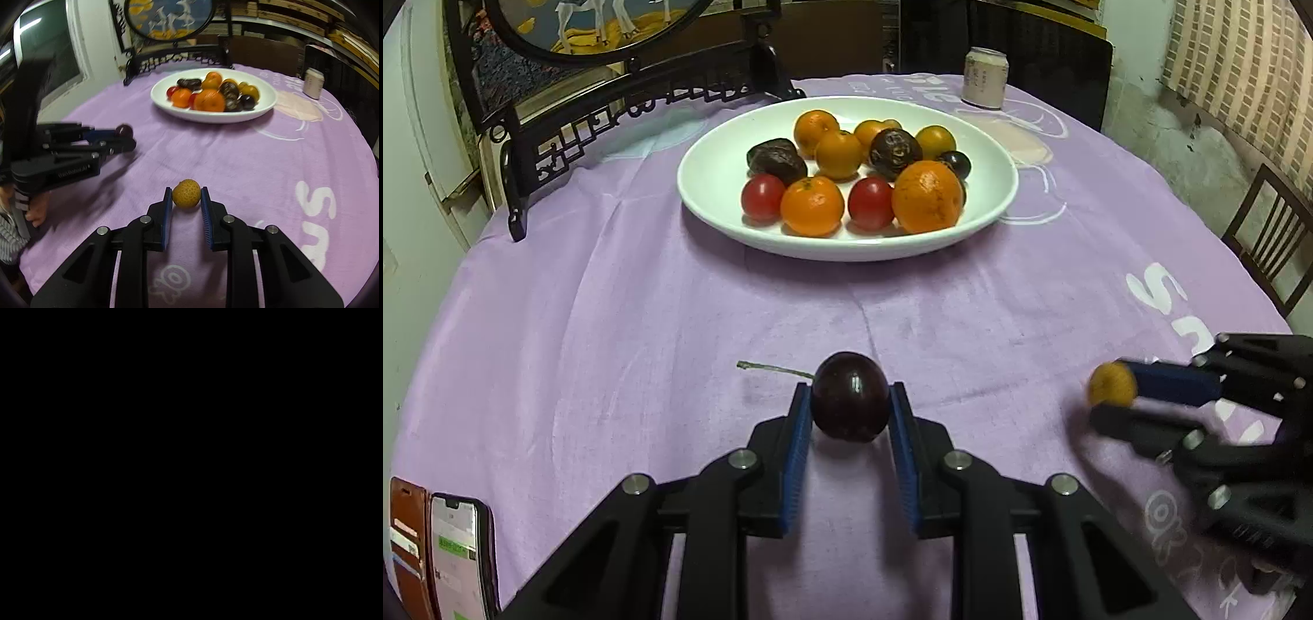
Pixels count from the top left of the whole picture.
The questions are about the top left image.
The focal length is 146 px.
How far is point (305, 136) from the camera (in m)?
0.19
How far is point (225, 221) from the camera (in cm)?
7.6
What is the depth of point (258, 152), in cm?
17.7
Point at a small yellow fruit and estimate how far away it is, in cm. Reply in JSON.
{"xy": [186, 193], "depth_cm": 11.4}
